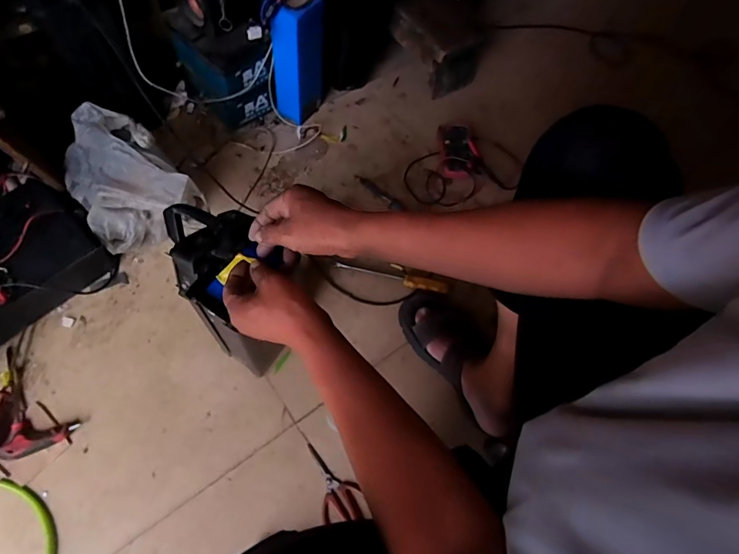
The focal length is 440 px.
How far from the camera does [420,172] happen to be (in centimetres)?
104.3

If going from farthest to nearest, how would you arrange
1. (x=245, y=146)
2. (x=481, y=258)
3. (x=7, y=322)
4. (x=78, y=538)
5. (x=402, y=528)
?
(x=245, y=146)
(x=7, y=322)
(x=78, y=538)
(x=481, y=258)
(x=402, y=528)

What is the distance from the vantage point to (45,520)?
0.658 m

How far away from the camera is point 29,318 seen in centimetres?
78.2

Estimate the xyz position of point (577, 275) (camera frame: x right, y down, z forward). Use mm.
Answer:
(180, -2, 399)

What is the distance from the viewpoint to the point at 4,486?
665mm

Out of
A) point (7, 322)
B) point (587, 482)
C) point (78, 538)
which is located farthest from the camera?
point (7, 322)

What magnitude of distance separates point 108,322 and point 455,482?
726 mm

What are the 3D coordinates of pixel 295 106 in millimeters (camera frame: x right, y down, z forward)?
(-178, -406, 1022)

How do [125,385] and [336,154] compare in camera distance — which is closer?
[125,385]

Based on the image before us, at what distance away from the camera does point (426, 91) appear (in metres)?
1.172

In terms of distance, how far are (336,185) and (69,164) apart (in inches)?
21.49

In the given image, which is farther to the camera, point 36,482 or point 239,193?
point 239,193

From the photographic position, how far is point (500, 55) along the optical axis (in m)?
1.227

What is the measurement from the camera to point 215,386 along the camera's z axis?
2.593 ft

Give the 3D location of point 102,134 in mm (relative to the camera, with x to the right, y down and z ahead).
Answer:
(-462, -247, 718)

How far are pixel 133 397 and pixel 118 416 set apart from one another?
0.125ft

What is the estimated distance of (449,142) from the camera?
105.0 cm

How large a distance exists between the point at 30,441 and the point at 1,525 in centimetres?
12.2

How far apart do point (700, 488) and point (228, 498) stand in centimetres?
67.4

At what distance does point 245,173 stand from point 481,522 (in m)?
0.859

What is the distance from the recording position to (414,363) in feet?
2.730
